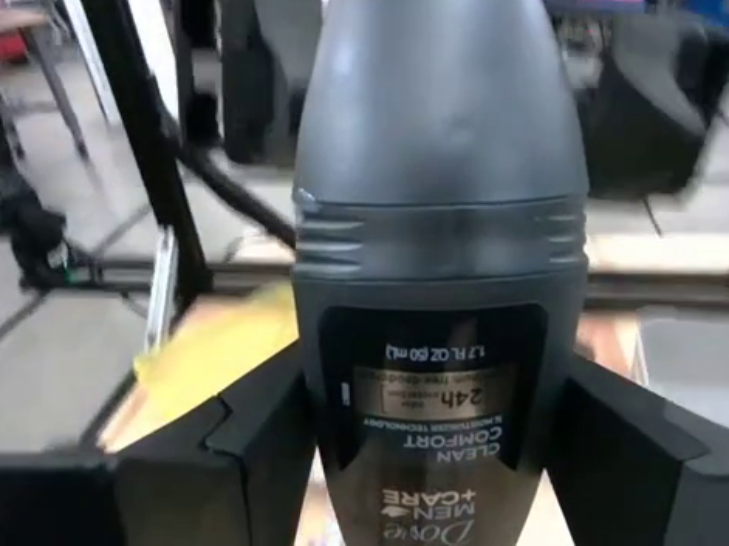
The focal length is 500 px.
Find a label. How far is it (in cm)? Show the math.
Location: (404, 396)
Edges: (356, 394), (511, 393)
Apparent size = √((511 - 356)² + (394 - 393)²) = 155 px
Physical size ≈ 2.3 cm
Depth = focal length × physical size / apparent size = 500 × 2.3 / 155 = 7.4 cm
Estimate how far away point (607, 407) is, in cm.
7.3
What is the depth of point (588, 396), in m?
0.077
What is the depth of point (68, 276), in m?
0.728
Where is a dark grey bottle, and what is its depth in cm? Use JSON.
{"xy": [440, 195], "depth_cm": 6.7}
